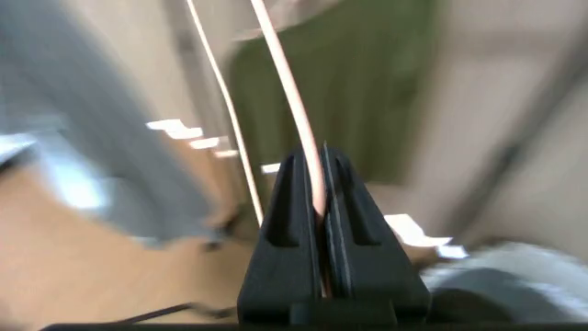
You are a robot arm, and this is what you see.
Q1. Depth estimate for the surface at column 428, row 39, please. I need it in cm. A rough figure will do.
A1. 48cm

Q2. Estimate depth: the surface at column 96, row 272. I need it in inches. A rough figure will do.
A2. 47in

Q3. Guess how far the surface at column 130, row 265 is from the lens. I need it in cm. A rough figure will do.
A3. 121cm

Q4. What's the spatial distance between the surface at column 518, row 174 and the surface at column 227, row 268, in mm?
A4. 1032mm

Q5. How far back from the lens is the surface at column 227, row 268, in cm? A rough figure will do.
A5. 118cm

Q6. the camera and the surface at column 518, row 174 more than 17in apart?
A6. yes

